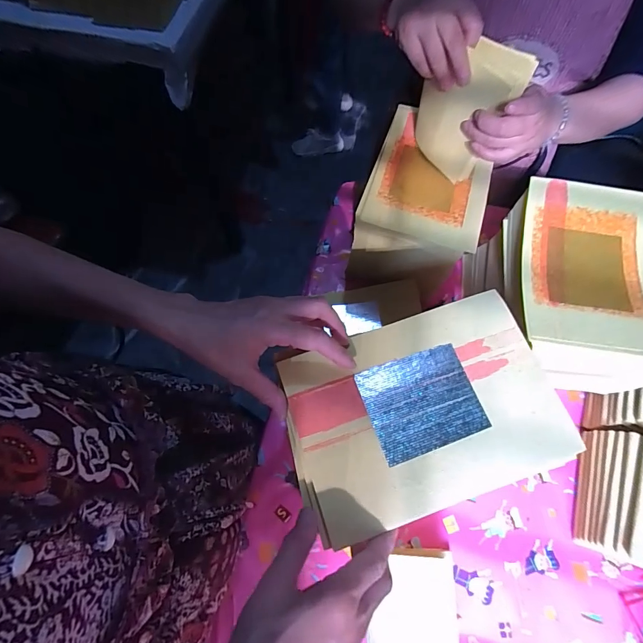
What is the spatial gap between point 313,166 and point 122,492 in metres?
1.743

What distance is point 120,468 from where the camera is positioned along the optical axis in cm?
24.7

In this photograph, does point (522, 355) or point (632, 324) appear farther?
point (632, 324)

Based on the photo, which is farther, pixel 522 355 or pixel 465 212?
pixel 465 212

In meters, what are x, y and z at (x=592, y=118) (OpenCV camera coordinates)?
(0.352, -0.264, 0.498)

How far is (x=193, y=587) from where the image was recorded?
37.4 cm

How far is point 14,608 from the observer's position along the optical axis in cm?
17.4

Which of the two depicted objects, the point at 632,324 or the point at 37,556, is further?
the point at 632,324

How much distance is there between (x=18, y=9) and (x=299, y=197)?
1024mm

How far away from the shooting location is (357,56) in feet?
4.779

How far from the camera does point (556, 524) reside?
1.793 ft

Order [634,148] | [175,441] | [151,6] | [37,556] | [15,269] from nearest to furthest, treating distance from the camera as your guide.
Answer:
[37,556]
[15,269]
[175,441]
[151,6]
[634,148]

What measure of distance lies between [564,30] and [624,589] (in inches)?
29.91

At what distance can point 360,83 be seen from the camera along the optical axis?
161.1cm

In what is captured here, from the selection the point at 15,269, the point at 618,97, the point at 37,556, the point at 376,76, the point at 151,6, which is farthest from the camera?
the point at 376,76

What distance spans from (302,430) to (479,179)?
446 millimetres

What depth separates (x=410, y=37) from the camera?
42.8cm

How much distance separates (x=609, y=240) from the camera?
46.8 centimetres

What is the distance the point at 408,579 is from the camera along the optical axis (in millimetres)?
527

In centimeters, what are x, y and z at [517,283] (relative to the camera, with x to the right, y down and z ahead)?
(24.1, -4.7, 47.0)

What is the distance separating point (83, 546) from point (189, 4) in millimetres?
1107

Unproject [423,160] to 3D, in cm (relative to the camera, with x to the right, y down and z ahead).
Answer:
(15.5, -24.4, 58.1)

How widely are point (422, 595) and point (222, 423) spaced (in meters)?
0.358
